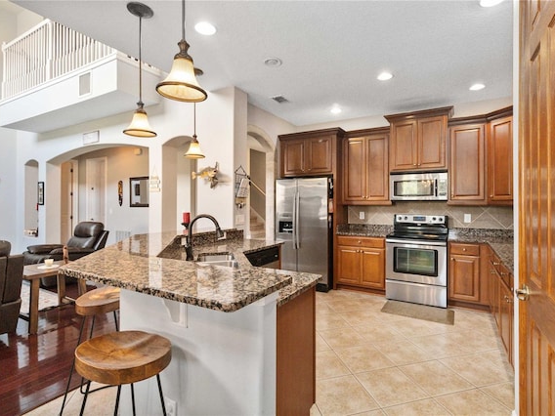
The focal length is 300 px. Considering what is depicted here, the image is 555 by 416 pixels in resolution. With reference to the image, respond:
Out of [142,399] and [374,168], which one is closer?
[142,399]

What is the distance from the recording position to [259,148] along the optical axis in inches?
246

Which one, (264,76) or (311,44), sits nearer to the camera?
(311,44)

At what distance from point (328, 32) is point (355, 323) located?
2928 mm

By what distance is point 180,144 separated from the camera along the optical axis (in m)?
4.70

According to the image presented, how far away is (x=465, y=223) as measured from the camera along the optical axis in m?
4.20

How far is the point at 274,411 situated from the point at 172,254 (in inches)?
63.8

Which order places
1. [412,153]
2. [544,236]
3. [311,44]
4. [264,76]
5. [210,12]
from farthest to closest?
[412,153] → [264,76] → [311,44] → [210,12] → [544,236]

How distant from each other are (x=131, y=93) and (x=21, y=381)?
337 cm

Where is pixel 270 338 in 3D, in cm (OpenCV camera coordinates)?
(-3, 53, 123)

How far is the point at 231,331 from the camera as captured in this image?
1265 mm

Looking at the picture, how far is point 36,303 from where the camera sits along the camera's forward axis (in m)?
3.12

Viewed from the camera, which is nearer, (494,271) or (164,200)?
(494,271)

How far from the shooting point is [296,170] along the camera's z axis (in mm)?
4882

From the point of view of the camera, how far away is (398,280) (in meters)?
4.03

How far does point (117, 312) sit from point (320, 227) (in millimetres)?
2826

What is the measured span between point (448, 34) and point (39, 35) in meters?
6.71

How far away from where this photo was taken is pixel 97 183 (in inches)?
306

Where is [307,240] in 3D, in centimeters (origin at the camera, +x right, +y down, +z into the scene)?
(46, 50, 459)

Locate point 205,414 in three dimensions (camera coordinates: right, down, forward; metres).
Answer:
(-0.33, 0.95, 1.39)

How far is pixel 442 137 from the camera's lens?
3936mm

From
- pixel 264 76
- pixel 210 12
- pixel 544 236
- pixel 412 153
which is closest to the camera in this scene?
pixel 544 236

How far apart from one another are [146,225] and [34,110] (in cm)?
283
